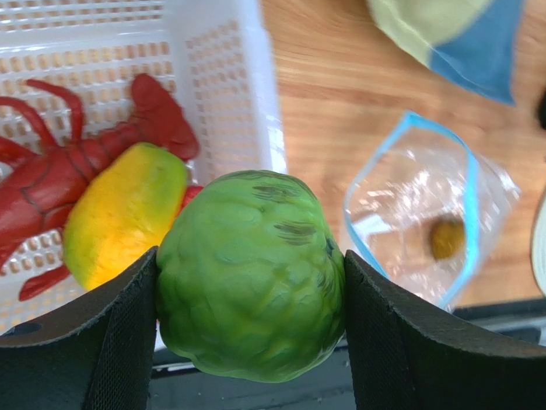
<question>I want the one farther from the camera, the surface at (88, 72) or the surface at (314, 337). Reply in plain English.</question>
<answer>Farther: the surface at (88, 72)</answer>
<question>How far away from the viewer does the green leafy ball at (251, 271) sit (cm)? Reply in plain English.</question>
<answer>11.2 centimetres, roughly.</answer>
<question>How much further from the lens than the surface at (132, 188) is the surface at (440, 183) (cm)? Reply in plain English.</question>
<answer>Around 23.3 centimetres, I think.</answer>
